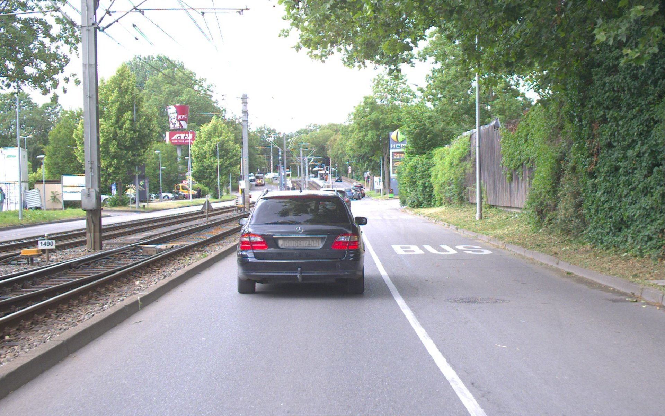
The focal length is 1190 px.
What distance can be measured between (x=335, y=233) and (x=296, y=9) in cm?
690

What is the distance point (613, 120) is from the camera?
2279 centimetres

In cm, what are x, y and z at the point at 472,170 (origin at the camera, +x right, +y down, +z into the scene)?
(638, -149, 5325)

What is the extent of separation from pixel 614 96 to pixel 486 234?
577 inches

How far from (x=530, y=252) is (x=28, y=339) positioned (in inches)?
659

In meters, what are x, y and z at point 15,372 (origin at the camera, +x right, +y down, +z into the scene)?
(-2.38, 1.26, 8.95)

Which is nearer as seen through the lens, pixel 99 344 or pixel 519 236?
pixel 99 344

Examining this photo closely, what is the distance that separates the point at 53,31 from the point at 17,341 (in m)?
44.1

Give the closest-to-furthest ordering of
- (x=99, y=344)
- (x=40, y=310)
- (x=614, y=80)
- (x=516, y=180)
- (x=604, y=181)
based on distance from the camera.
1. (x=99, y=344)
2. (x=40, y=310)
3. (x=614, y=80)
4. (x=604, y=181)
5. (x=516, y=180)

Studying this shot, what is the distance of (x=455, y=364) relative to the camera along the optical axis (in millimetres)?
10479

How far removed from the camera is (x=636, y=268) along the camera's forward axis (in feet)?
63.1

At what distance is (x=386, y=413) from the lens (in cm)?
817

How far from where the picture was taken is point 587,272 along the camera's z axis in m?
20.3

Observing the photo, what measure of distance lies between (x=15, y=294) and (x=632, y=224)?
36.4ft

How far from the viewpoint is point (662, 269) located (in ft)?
61.8

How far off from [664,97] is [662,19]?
3.59 metres

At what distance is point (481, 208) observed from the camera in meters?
50.2

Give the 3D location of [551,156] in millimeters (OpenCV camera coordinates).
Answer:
(5635, -1206, 30286)

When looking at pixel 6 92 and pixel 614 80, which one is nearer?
pixel 614 80

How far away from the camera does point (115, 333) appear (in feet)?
40.3

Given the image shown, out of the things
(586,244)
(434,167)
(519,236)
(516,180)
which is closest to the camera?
(586,244)

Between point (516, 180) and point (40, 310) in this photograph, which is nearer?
point (40, 310)

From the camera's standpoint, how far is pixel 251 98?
75.7m
